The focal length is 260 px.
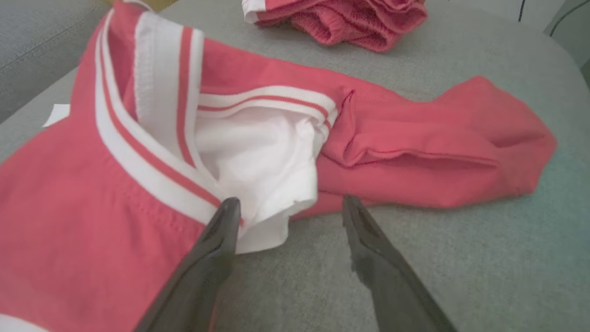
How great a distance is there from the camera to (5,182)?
4.12 inches

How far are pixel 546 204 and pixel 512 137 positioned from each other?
0.049 m

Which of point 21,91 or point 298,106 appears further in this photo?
point 21,91

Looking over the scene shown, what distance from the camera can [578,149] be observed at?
0.195 metres

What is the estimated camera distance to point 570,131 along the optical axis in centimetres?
20.5

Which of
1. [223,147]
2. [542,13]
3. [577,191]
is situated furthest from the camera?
[542,13]

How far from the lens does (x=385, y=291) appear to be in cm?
6.9

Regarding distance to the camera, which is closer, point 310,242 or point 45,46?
point 310,242

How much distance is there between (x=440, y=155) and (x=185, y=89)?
11.4 cm

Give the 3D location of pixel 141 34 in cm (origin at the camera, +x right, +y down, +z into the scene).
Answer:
(-5.4, -4.6, 9.2)

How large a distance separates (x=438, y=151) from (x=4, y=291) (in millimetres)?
190

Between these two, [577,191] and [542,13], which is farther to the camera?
[542,13]

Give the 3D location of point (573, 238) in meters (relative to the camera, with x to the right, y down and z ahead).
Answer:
(0.167, 0.043, 0.149)

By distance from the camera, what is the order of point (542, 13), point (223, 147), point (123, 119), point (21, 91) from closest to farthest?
1. point (123, 119)
2. point (223, 147)
3. point (21, 91)
4. point (542, 13)

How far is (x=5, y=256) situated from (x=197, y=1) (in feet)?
1.038

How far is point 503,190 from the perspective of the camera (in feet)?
0.458

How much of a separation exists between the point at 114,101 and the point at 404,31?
21.5cm

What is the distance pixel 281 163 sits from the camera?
0.117 m

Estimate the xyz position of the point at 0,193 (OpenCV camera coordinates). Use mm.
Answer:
(-126, 11, 103)

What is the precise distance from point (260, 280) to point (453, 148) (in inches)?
4.24

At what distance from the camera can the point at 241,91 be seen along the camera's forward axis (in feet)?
0.460

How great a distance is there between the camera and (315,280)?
117 millimetres

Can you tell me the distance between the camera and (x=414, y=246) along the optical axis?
0.432ft
